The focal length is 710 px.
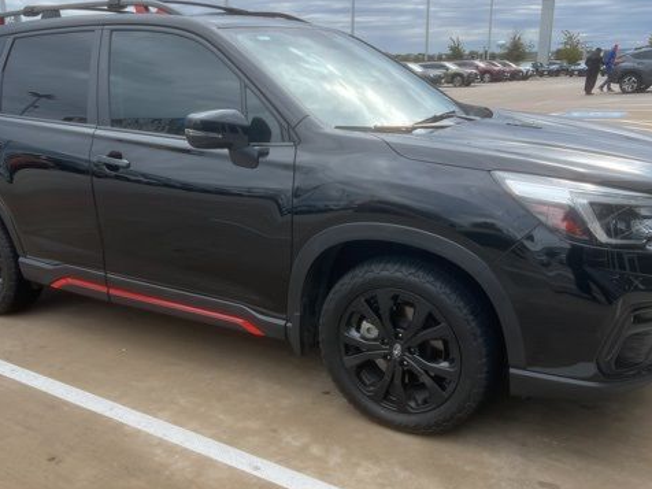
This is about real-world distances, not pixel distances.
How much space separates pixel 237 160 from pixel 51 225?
144cm

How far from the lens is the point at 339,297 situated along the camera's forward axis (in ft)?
10.2

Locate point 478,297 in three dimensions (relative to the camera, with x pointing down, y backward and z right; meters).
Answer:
(0.22, -2.89, 0.62)

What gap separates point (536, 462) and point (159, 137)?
2.29 m

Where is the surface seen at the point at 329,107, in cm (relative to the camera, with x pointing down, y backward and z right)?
(-63, -331, 1)

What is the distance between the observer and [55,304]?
192 inches

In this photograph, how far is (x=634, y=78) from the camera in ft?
81.1

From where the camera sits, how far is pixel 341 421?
3.27 meters

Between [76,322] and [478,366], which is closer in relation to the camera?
[478,366]

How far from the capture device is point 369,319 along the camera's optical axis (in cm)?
306

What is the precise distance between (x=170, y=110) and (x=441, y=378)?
1842 millimetres

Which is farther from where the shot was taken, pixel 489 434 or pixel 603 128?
pixel 603 128

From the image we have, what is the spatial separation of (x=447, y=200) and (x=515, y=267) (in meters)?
0.36

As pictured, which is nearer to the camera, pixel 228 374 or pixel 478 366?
pixel 478 366

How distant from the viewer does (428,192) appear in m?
2.81

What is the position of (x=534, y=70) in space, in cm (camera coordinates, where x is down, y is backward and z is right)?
(-1437, -5994, 1726)

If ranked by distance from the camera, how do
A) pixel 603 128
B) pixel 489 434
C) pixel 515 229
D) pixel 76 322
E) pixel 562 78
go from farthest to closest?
1. pixel 562 78
2. pixel 76 322
3. pixel 603 128
4. pixel 489 434
5. pixel 515 229

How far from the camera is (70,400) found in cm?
347

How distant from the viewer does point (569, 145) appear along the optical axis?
9.98ft

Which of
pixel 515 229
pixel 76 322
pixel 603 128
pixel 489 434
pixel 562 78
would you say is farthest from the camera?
pixel 562 78

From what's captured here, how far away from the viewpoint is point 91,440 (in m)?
3.10

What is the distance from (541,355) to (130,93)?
2.39 metres

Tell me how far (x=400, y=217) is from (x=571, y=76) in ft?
192
